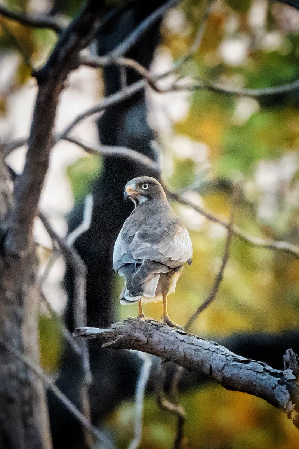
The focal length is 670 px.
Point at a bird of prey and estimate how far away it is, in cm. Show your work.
Location: (150, 246)
Opposite edges: (145, 319), (148, 176)
Size in pixels = √((148 - 145)² + (319 - 176)²) = 143 px
Actual size ≈ 30.0 cm
Depth = focal length · actual size / size in pixels = 670 · 30.0 / 143 = 140.6 cm
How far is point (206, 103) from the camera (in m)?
1.911
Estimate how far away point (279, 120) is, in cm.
191.7
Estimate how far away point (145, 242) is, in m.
1.389
